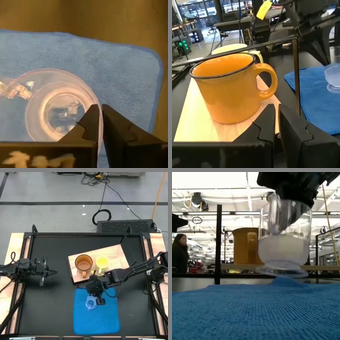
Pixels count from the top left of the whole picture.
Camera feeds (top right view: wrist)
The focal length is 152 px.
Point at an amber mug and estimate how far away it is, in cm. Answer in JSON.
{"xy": [231, 86], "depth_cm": 22.0}
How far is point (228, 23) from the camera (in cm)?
100.3
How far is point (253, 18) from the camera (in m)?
0.64
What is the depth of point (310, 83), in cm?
41.4
